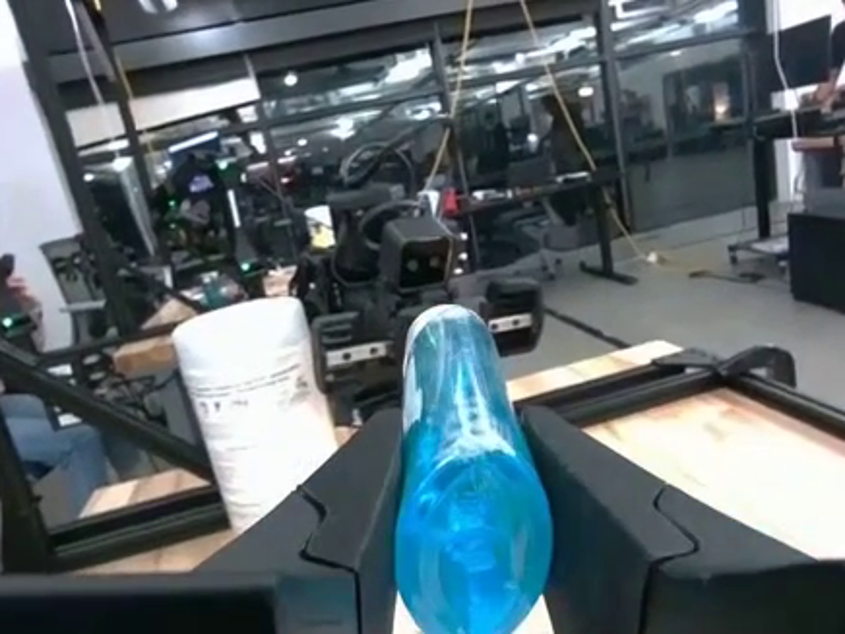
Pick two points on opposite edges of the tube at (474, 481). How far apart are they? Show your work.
Real size: about 1.7 cm
Edges: (403, 478), (541, 485)
Size in the image = sqrt((541 - 403)^2 + (485 - 478)^2) = 138 px
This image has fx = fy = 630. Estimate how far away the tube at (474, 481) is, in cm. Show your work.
Depth = focal length * real size / size in the image = 630 * 1.7 / 138 = 7.8 cm
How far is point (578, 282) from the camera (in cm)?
483.5
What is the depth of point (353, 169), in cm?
53.2
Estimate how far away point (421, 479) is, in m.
0.08
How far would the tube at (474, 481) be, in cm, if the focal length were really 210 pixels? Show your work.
Depth = focal length * real size / size in the image = 210 * 1.7 / 138 = 2.6 cm
